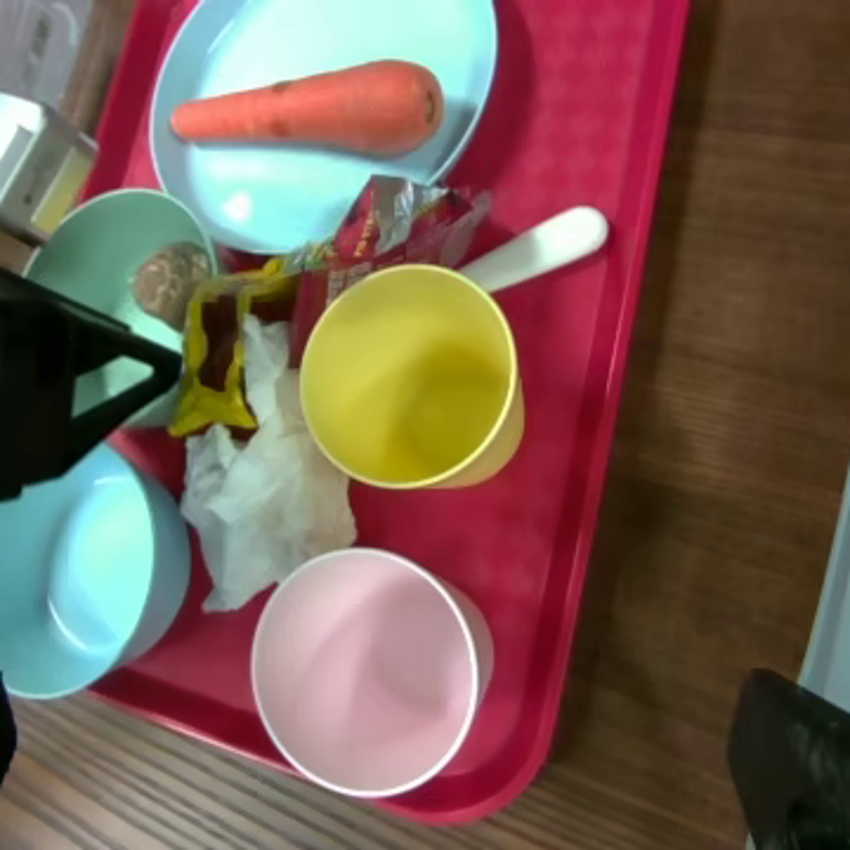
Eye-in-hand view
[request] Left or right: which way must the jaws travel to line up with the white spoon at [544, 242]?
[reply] right
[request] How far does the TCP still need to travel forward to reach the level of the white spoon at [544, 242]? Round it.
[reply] 26 centimeters
